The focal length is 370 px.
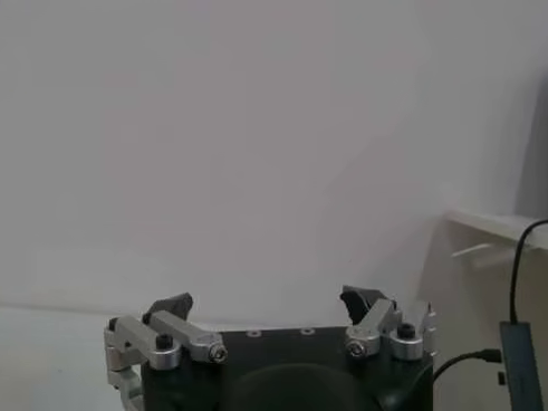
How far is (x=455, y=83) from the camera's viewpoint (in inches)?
21.59

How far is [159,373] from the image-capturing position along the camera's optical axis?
0.443 feet

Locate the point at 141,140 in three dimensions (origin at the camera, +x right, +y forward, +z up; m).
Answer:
(-0.184, 0.502, 0.090)

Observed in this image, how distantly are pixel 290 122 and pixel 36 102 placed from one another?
348 mm

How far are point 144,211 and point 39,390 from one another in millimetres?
247

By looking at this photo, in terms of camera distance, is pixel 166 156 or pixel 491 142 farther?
pixel 491 142

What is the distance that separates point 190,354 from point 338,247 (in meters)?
0.437

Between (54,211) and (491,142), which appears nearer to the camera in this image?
(54,211)

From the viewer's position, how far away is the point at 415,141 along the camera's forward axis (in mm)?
553

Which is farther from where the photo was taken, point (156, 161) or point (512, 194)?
point (512, 194)

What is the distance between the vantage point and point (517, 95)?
22.22 inches

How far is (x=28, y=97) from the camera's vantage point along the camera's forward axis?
1.563 feet

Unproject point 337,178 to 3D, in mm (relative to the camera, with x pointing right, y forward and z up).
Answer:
(91, 545, 39)

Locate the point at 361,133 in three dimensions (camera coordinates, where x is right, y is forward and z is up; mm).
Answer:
(124, 540, 103)

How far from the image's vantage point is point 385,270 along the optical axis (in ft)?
1.891

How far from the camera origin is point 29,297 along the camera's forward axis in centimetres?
51.4

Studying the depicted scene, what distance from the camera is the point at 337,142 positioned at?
21.16 inches

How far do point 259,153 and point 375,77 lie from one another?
0.195 metres

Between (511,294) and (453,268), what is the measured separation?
7.23 inches

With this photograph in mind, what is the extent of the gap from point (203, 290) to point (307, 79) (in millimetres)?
338

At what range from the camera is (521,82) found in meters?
0.562
